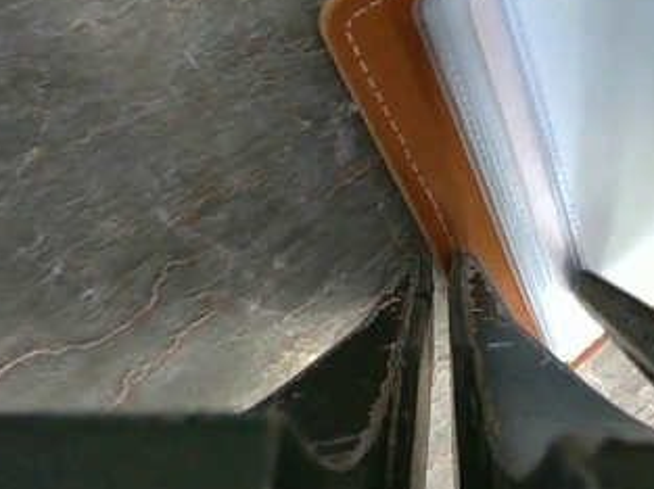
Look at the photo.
Operator: I'd like the distance from the camera to pixel column 295, row 423. Measure in centimetres. Say it as you would aloud.
Robot: Eight centimetres
Operator: Depth estimate for pixel column 285, row 70, please. Measure in centimetres. Say it as you would aloud.
Robot: Twelve centimetres
Operator: Distance from camera: which is greater, pixel column 429, row 485 or pixel column 264, row 151?
Robot: Pixel column 429, row 485
Operator: How far is pixel column 632, row 339 from me, looking through this camera? Measure in centimetres. Say it as you would aloud.
Robot: Fourteen centimetres
Operator: Estimate the distance from the camera to pixel column 243, row 44. Measure in centimetres. Say it as you would aloud.
Robot: Twelve centimetres
Operator: camera to pixel column 542, row 111 distance pls
Measure in centimetres. Say it as you would aloud.
Robot: Fourteen centimetres
